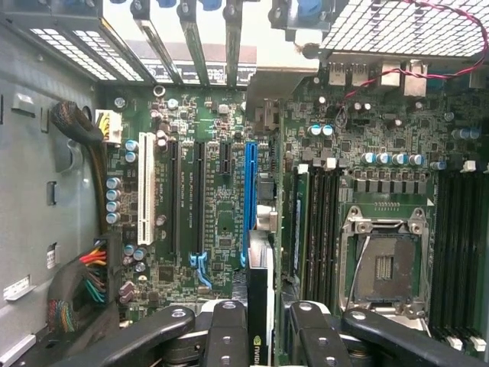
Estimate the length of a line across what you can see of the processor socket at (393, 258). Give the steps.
Physical span ≈ 7.7 cm
Edge pixels: (339, 257), (427, 259)
Span in pixels = √((427 - 339)² + (259 - 257)²) = 88 px
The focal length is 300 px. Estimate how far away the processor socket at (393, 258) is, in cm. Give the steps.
Distance = focal length · physical span / span in pixels = 300 · 7.7 / 88 = 26.2 cm
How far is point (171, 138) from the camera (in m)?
0.240
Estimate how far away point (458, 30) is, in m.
0.171
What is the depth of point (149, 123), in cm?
23.9
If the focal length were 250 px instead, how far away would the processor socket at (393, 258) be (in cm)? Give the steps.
Distance = focal length · physical span / span in pixels = 250 · 7.7 / 88 = 21.9 cm
